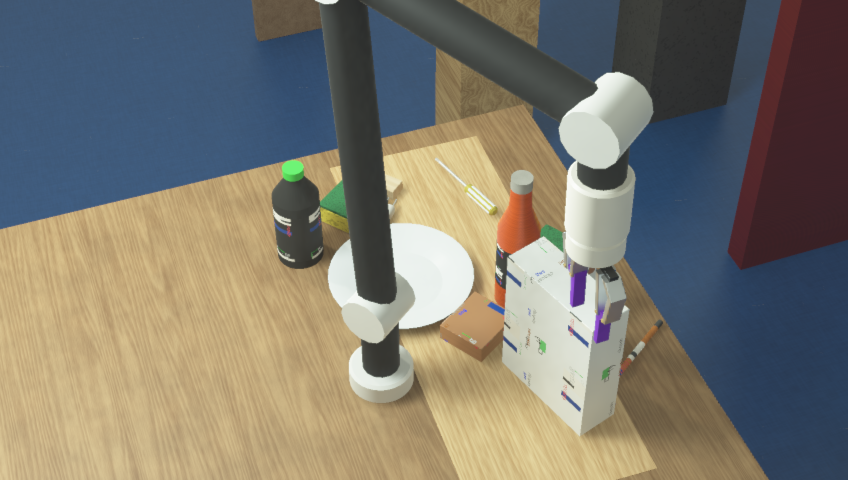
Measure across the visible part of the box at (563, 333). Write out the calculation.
Actual span ≈ 19.8 cm
Edge pixels: (507, 279), (617, 385)
Span in the image = √((617 - 507)² + (385 - 279)²) = 153 px
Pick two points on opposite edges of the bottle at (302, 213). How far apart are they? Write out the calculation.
Actual span ≈ 6.6 cm
Edge pixels: (274, 216), (320, 212)
Span in the image = √((320 - 274)² + (216 - 212)²) = 46 px
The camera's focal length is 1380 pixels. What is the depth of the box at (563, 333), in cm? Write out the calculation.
Depth = focal length · actual span / span in the image = 1380 · 19.8 / 153 = 178.6 cm
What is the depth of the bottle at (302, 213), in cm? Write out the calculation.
Depth = focal length · actual span / span in the image = 1380 · 6.6 / 46 = 198.0 cm
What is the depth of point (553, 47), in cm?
391.5
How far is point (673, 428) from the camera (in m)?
1.829
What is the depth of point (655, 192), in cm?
348.7
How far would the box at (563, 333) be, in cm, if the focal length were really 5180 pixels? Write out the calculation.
Depth = focal length · actual span / span in the image = 5180 · 19.8 / 153 = 670.4 cm
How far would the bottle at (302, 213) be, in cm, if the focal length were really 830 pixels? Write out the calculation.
Depth = focal length · actual span / span in the image = 830 · 6.6 / 46 = 119.1 cm
